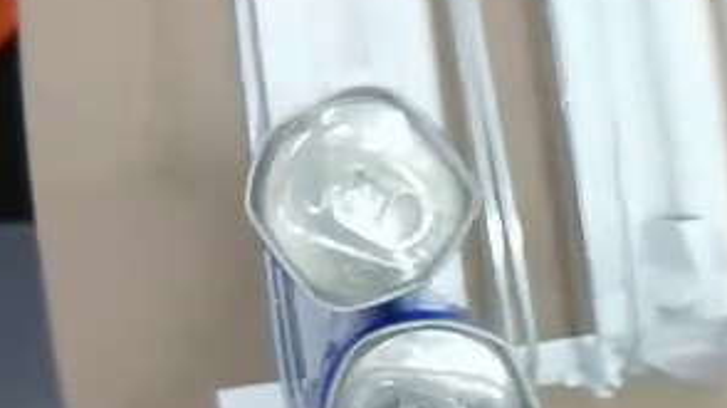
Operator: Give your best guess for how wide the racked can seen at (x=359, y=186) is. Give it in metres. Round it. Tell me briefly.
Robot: roughly 0.05 m
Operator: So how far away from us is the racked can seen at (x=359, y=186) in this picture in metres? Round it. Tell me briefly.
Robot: Roughly 0.21 m from the viewpoint.
